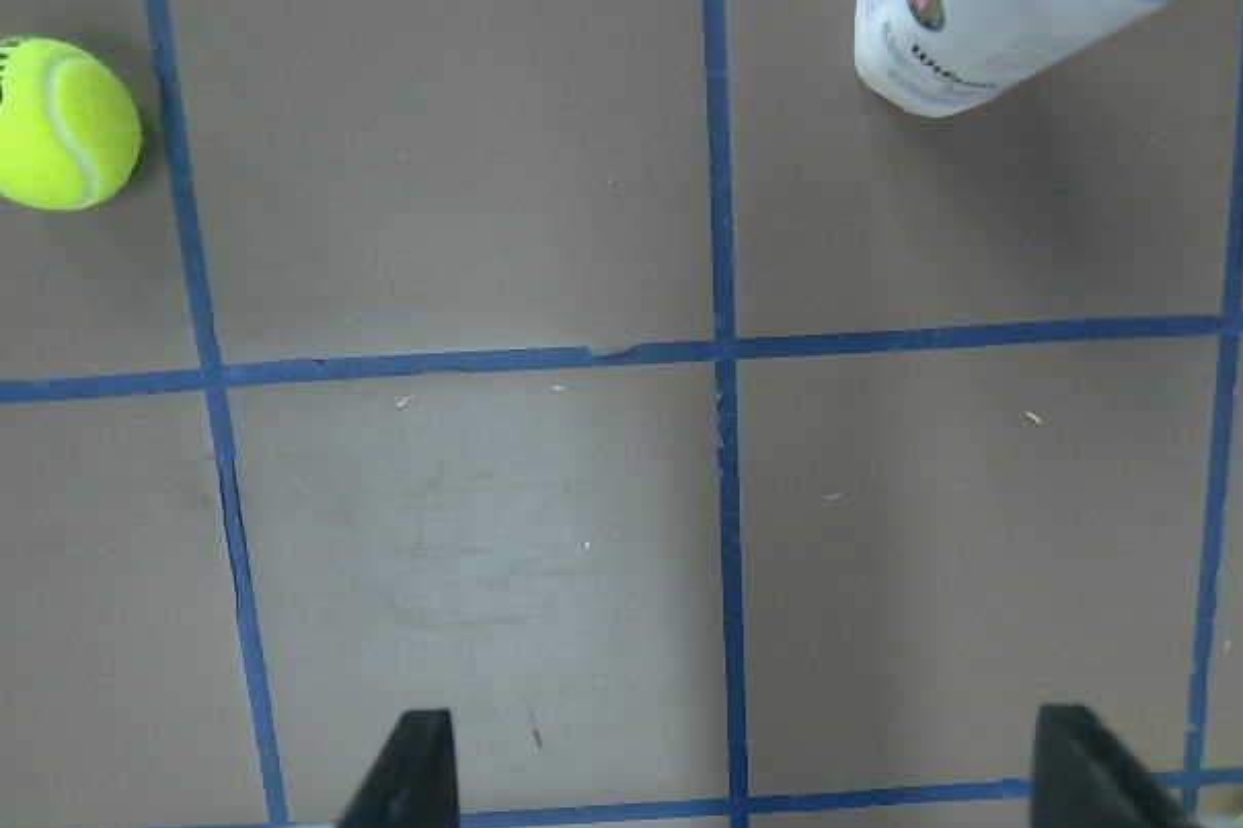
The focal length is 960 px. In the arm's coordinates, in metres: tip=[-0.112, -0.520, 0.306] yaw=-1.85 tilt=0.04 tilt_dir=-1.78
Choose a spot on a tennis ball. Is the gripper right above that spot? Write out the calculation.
Tennis ball: pixel (70, 128)
Going straight down, the gripper lands at: (685, 441)
Offset right in the image ≈ -0.240 m
Offset up in the image ≈ 0.135 m
Image right, in the arm's axes = (cos(yaw), sin(yaw)) = (cos(-1.85), sin(-1.85)) = (-0.276, -0.961)
Image up, in the arm's axes = (-sin(yaw), cos(yaw)) = (0.961, -0.276)
Move = offset right · image right + offset up · image up = -0.240 · (-0.276, -0.961) + 0.135 · (0.961, -0.276) = (0.196, 0.193) m
Goal = tip + move = (-0.112, -0.520) + (0.196, 0.193) = (0.084, -0.327) m
Distance to move = √(0.196² + 0.193²) = 0.275 m
Lined up (within 0.02 m)? 0.275 ≥ 0.02, so no
